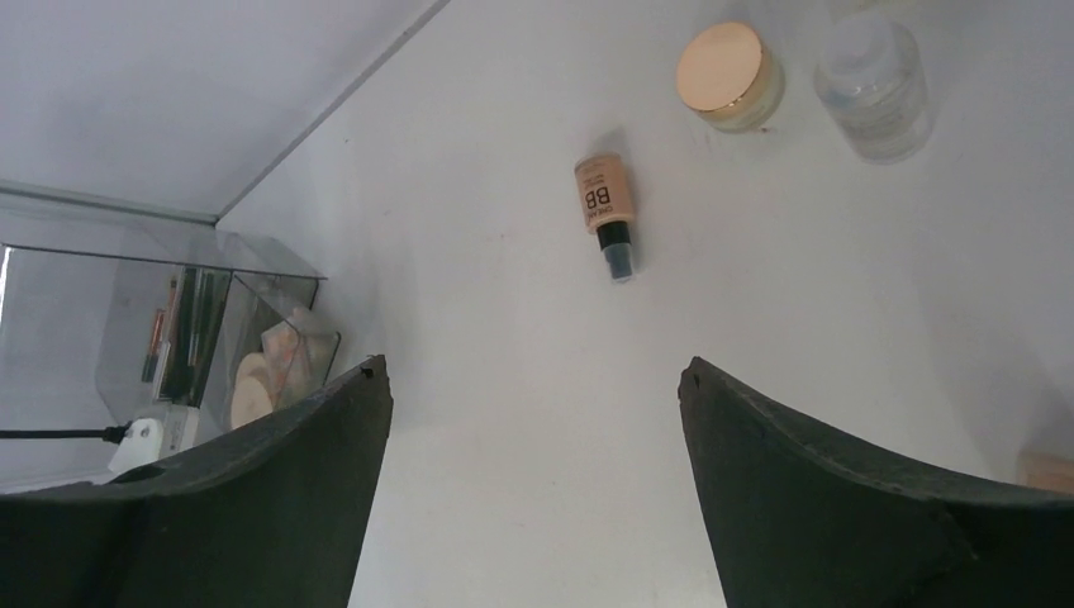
the tan bottle at (x=598, y=171) longest dimension	4 in
camera-to-tan bottle at (x=598, y=171) distance	16 in
